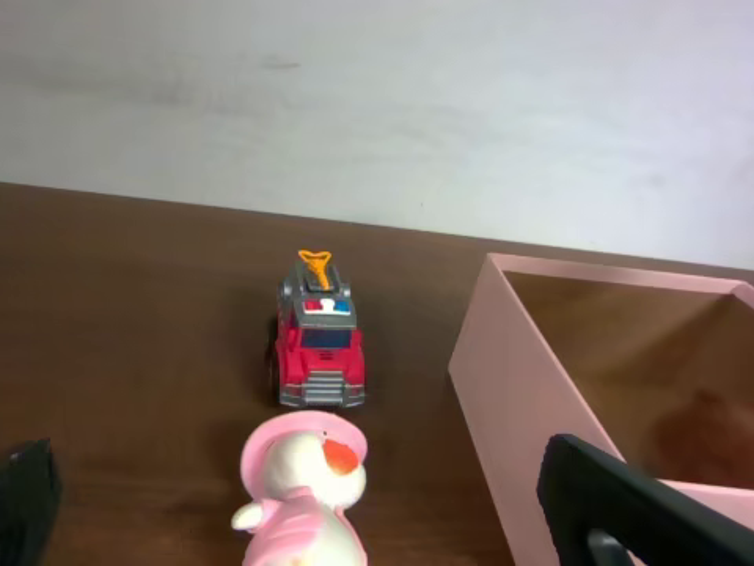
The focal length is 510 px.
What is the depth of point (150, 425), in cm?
31.8
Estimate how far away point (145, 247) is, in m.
0.521
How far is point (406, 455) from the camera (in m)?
0.321
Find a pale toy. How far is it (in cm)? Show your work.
Position in the image: (307, 447)
Edge pixels: (247, 488), (363, 488)
Size in the image = 363 − 247 = 116 px
Real size ≈ 5.8 cm
Depth = focal length × real size / size in the image = 510 × 5.8 / 116 = 25.5 cm
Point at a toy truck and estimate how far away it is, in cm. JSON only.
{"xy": [318, 356], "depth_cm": 31.8}
